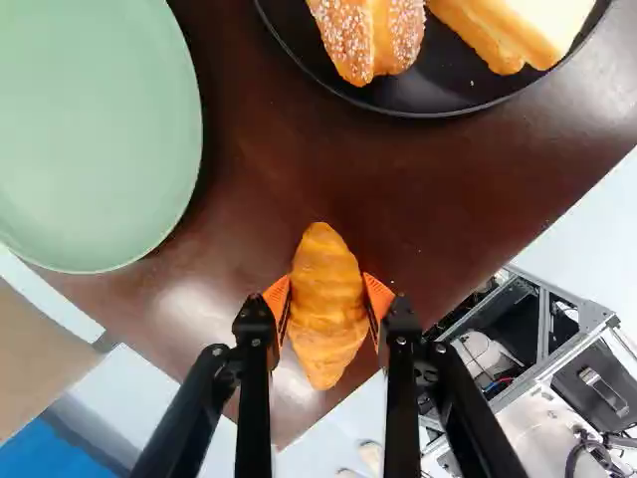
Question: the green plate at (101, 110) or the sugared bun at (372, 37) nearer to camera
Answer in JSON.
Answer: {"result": "sugared bun"}

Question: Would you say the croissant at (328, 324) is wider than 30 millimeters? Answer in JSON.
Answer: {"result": true}

